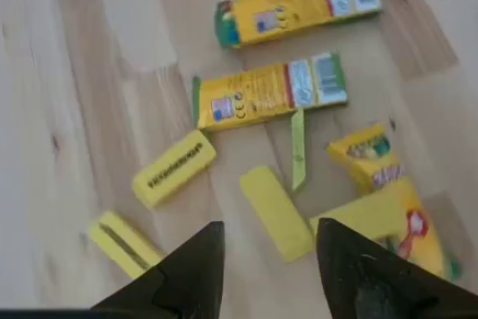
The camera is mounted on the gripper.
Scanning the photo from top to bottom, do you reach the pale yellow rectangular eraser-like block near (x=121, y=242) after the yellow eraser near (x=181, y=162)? yes
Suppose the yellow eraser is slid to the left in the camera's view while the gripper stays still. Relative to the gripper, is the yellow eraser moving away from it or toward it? away from it
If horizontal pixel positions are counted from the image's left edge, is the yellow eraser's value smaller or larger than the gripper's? smaller
